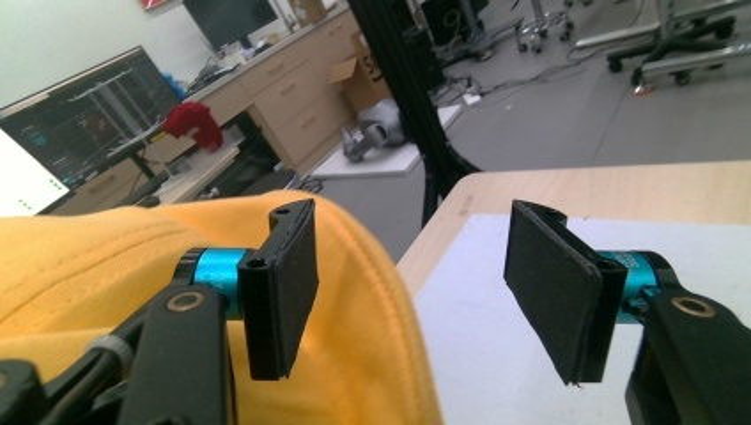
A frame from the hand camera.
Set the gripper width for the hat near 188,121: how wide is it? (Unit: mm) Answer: 130 millimetres
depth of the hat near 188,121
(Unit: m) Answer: 1.375 metres
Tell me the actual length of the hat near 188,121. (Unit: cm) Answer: 20.5 centimetres
